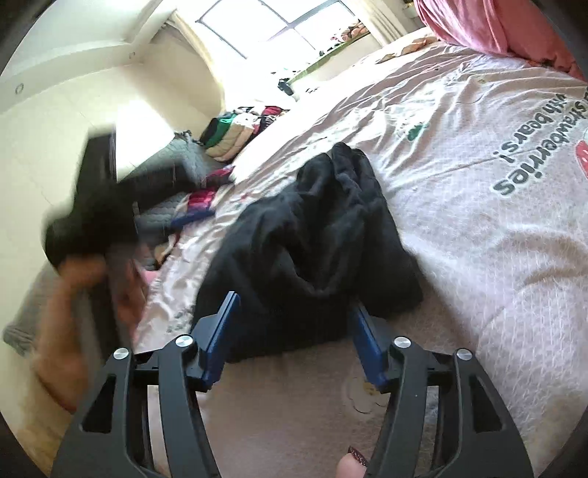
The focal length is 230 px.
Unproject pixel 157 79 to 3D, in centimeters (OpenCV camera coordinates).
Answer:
(-184.3, -221.7, 206.5)

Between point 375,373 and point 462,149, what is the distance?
8.37 inches

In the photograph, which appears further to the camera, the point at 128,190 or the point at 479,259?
the point at 128,190

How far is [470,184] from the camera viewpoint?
0.133 meters

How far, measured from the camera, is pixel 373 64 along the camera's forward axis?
79.0 cm

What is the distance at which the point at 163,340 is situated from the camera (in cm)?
41.3

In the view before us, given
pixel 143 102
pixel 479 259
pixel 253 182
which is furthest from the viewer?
pixel 143 102

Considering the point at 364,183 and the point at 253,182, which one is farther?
the point at 253,182

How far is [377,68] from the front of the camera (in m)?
0.667

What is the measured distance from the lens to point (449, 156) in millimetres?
170

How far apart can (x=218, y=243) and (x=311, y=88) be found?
7.856ft

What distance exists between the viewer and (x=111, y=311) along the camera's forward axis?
0.376 feet

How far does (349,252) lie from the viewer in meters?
0.135

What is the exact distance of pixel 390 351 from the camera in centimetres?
6.9

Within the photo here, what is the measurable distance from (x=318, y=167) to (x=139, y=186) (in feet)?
0.545

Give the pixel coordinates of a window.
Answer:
[287,26]

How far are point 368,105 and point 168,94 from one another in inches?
115.15

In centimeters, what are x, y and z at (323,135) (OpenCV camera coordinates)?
(7.4, -25.2, 49.5)
